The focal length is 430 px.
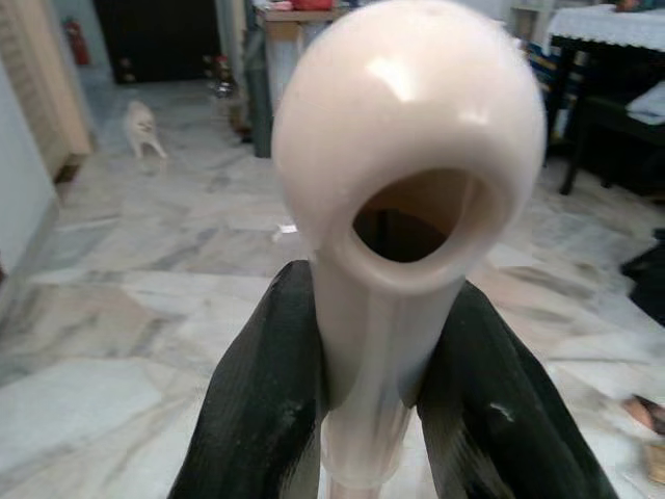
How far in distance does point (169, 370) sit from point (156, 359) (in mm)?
56

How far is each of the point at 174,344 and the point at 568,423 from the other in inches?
46.06

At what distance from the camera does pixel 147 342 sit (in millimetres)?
1113

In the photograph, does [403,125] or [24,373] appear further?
[24,373]

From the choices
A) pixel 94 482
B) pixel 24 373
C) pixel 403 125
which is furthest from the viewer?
pixel 24 373

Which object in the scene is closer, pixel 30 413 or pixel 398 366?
pixel 398 366

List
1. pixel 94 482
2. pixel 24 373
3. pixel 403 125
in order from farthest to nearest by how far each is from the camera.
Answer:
pixel 24 373 → pixel 94 482 → pixel 403 125

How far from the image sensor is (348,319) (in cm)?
6.1

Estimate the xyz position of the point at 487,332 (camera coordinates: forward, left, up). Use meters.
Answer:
(0.067, -0.024, -0.013)

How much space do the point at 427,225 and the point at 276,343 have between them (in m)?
0.029

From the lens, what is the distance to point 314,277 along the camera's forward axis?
0.062 meters

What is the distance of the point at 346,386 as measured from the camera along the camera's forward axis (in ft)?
0.239

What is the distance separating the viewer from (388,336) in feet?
0.202

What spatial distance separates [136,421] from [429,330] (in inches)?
41.39

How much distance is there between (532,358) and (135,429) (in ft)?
3.428

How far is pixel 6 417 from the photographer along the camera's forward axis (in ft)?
3.060

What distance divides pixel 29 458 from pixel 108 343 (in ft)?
0.995

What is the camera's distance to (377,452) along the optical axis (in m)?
0.099

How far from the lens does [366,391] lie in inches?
2.86

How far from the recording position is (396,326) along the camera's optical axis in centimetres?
6.0

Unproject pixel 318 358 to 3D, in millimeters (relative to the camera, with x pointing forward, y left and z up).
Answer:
(65, 3, -17)

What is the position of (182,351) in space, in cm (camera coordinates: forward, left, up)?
(108.9, 40.3, -26.7)
